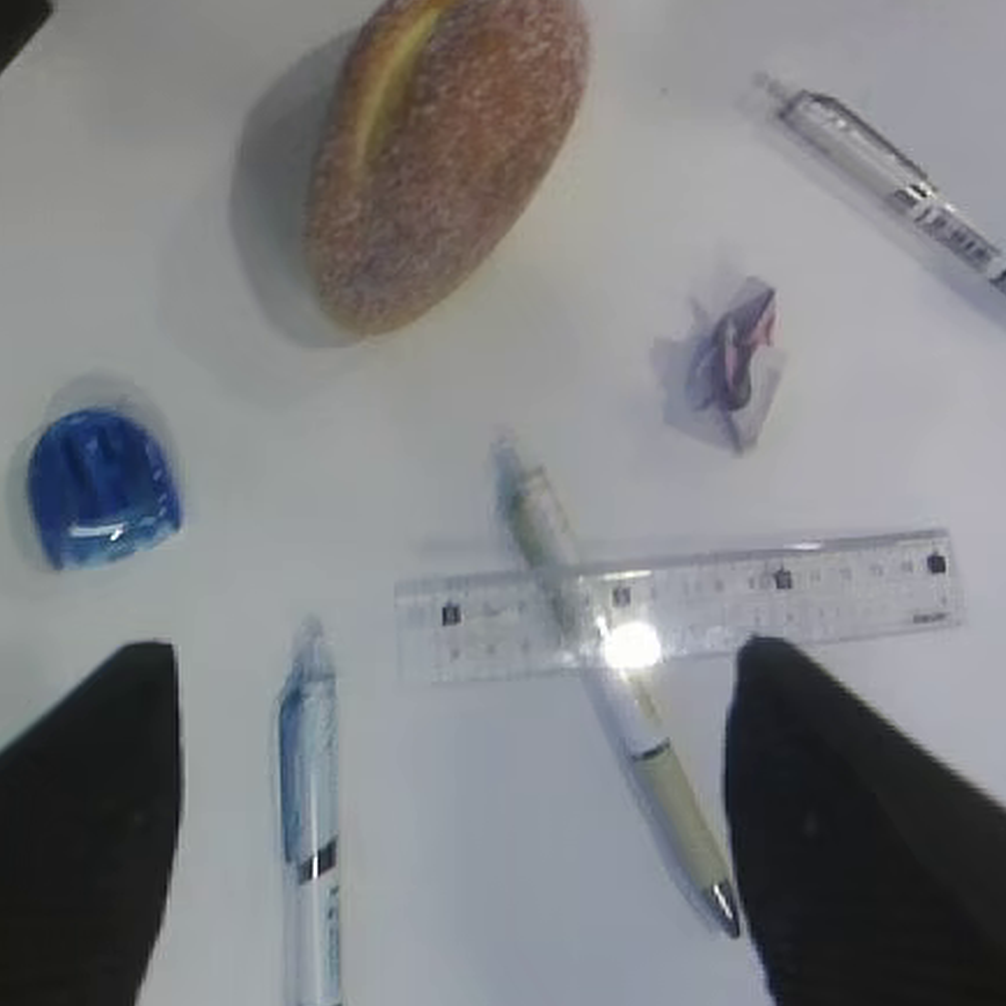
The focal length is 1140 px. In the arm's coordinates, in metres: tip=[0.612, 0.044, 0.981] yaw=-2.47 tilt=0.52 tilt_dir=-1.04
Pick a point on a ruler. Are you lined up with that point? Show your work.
Ruler: at (814, 592)
Where the gripper would land: (387, 635)
Gap right in the image ≈ 0.126 m
Gap up in the image ≈ 0.014 m
Image right, in the arm's axes = (cos(yaw), sin(yaw)) = (cos(-2.47), sin(-2.47)) = (-0.783, -0.622)
Image up, in the arm's axes = (-sin(yaw), cos(yaw)) = (0.622, -0.783)
Move = gap right * image right + gap up * image up = 0.126 * (-0.783, -0.622) + 0.014 * (0.622, -0.783) = (-0.090, -0.089) m
Goal = tip + move = (0.612, 0.044) + (-0.090, -0.089) = (0.522, -0.045) m
Distance to move = sqrt((-0.090)^2 + (-0.089)^2) = 0.127 m
Lined up (within 0.02 m)? 0.127 >= 0.02, so no
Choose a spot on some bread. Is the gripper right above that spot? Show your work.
Bread: at (464, 75)
Where the gripper would land: (387, 635)
Gap right in the image ≈ 0.015 m
Gap up in the image ≈ 0.141 m
Image right, in the arm's axes = (cos(yaw), sin(yaw)) = (cos(-2.47), sin(-2.47)) = (-0.783, -0.622)
Image up, in the arm's axes = (-sin(yaw), cos(yaw)) = (0.622, -0.783)
Move = gap right * image right + gap up * image up = 0.015 * (-0.783, -0.622) + 0.141 * (0.622, -0.783) = (0.076, -0.120) m
Goal = tip + move = (0.612, 0.044) + (0.076, -0.120) = (0.688, -0.076) m
Distance to move = sqrt(0.076^2 + (-0.120)^2) = 0.142 m
Lined up (within 0.02 m)? 0.142 >= 0.02, so no
